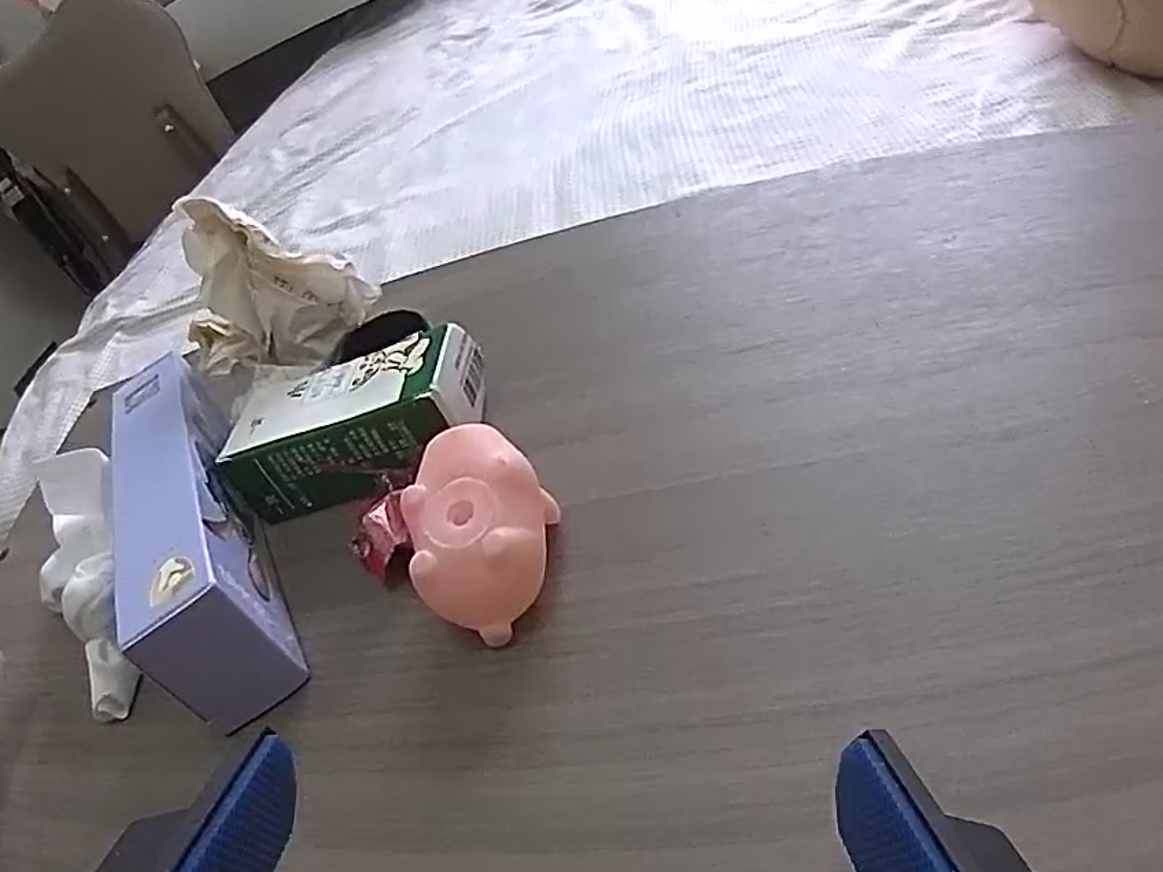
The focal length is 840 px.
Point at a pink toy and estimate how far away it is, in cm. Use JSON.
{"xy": [479, 512], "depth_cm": 19.1}
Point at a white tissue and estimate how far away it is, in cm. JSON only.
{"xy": [74, 481], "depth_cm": 26.3}
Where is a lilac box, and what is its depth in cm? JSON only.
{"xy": [205, 624], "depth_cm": 18.9}
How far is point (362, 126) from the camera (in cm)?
88.6
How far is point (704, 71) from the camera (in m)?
0.644
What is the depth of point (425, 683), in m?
0.200
